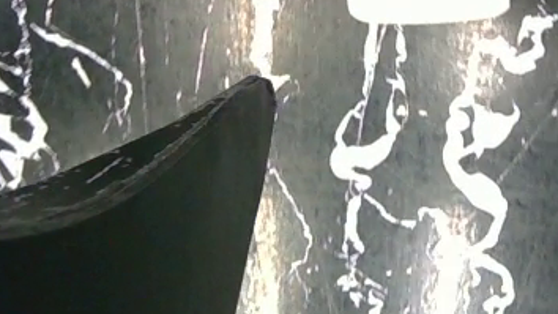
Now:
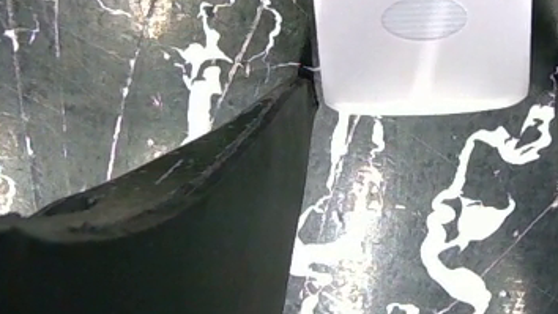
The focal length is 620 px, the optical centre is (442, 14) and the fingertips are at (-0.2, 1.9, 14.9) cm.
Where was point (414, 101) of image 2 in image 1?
[418, 13]
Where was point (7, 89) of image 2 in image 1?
[128, 6]
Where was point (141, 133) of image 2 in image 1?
[221, 43]
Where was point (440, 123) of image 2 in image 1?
[450, 33]
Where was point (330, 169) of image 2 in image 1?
[364, 76]
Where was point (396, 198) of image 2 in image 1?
[419, 104]
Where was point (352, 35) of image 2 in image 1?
out of view
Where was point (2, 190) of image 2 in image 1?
[122, 92]
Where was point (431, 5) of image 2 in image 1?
out of view
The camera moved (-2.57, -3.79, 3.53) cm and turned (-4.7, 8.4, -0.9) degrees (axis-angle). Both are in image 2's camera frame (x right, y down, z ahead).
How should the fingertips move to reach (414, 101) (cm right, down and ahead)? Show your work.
Match in image 1: (418, 13)
Lens distortion: small
With the camera's turn undone = (418, 13) rotated by (4.7, -8.4, 0.9) degrees = (326, -40)
Parallax in y = -40 − 101 = -141 px
Pixels from centre = -40 − 14 = -54 px
Depth = (focal length × move down − pixels from centre × move ahead) / parallax = (620 × (-3.79) − (-54) × 3.53) / (-141) = (-2349.8 − (-190.62)) / (-141) = -2159.18 / (-141) = 15.3 cm
Right of the camera = (x − centre x) × depth / focal length = (414 − 442) × 15.3 / 620 = -0.7 cm
Down from the camera = (y − centre y) × depth / focal length = (101 − 14) × 15.3 / 620 = 2.1 cm
Offset = (right, down, depth) − fingertips = (-0.7, 2.1, 15.3) − (-0.2, 1.9, 14.9) = (-0.5, 0.2, 0.4) cm
Is that point where the fingertips would close? yes
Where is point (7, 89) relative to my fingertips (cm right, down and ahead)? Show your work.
Match in image 1: (128, 6)
Lens distortion: small
With the camera's turn undone = (128, 6) rotated by (4.7, -8.4, 0.9) degrees = (2, -54)
Parallax in y = -54 − 89 = -143 px
Pixels from centre = -54 − 14 = -68 px
Depth = (focal length × move down − pixels from centre × move ahead) / parallax = (620 × (-3.79) − (-68) × 3.53) / (-143) = (-2349.8 − (-240.04)) / (-143) = -2109.76 / (-143) = 14.8 cm
Right of the camera ≈ -10.6 cm
Down from the camera ≈ 1.8 cm
Offset = (right, down, depth) − fingertips = (-10.6, 1.8, 14.8) − (-0.2, 1.9, 14.9) = (-10.4, -0.1, -0.1) cm
Is that point where the fingertips would close? no
